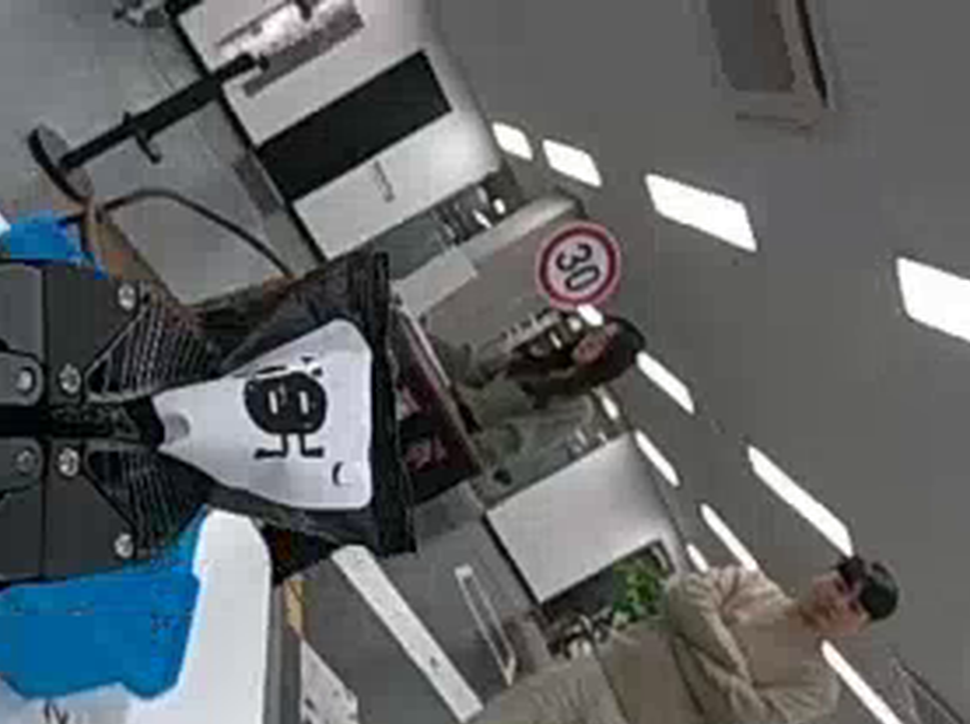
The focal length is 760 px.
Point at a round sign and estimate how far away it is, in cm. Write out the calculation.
Location: (576, 257)
Edges: (548, 299), (610, 238)
Size in pixels = √((610 - 548)² + (299 - 238)²) = 87 px
True size ≈ 44.6 cm
Depth = focal length × true size / size in pixels = 760 × 44.6 / 87 = 389.6 cm
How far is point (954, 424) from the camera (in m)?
3.156
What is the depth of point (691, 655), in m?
2.203
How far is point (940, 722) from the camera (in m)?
4.619
